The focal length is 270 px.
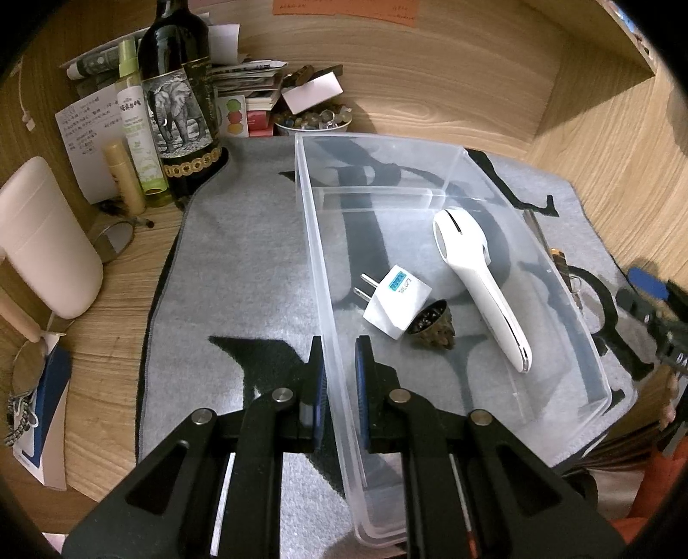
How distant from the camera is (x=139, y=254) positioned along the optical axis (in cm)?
21.6

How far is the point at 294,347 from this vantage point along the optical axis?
6.61 inches

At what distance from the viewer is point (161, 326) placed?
0.165 m

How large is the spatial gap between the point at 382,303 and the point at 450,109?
0.413m

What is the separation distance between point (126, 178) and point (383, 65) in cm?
38.6

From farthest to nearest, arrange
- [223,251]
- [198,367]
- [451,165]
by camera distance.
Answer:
[451,165] > [223,251] > [198,367]

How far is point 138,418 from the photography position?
125 millimetres

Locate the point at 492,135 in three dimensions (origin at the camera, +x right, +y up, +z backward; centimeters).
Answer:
(29.5, 28.3, -40.8)

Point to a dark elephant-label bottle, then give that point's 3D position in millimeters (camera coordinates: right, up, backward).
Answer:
(181,99), at (-139, 153, -155)

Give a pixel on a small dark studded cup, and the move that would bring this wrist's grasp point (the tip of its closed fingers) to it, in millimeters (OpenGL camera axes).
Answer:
[434, 329], offset (58, 2, -28)

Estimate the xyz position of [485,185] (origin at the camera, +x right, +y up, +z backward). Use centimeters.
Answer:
(12.3, 8.1, -19.6)

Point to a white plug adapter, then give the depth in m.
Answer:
[394, 301], 0.153 m

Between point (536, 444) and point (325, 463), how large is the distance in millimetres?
160

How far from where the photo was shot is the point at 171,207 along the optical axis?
25.9cm

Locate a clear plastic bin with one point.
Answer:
(430, 146)

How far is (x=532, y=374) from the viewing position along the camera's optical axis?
0.166 metres

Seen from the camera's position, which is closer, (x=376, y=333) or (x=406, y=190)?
(x=376, y=333)

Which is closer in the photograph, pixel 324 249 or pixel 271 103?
pixel 324 249

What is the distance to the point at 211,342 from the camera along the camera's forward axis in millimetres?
163

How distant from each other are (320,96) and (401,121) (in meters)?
0.173

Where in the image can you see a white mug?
(47, 241)

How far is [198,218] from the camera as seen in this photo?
0.221 metres
